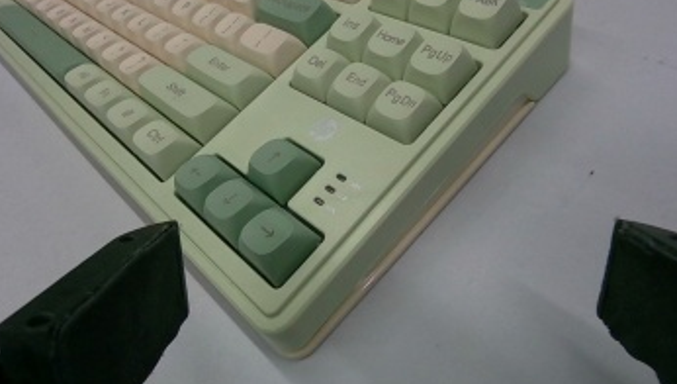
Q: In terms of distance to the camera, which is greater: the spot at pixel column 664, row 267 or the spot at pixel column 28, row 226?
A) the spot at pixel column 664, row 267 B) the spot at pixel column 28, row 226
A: B)
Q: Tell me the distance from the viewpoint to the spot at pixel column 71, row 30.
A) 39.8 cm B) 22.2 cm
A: B)
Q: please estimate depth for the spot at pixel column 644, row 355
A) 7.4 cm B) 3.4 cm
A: A)
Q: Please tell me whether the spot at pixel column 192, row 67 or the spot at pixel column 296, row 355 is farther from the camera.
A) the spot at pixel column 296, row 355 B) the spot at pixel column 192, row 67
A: B)
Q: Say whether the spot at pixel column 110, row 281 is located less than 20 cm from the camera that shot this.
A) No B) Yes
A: B)
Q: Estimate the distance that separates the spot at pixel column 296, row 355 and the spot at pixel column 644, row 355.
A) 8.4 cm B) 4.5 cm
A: A)
